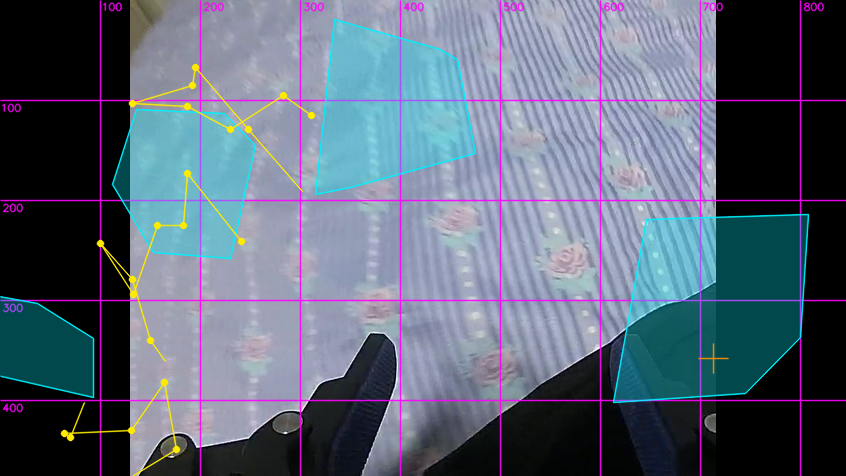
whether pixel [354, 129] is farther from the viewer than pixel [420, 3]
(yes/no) no
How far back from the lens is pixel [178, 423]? 242 mm
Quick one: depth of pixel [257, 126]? 354 mm
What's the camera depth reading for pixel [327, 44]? 385 mm
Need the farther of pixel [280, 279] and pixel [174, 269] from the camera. pixel [174, 269]
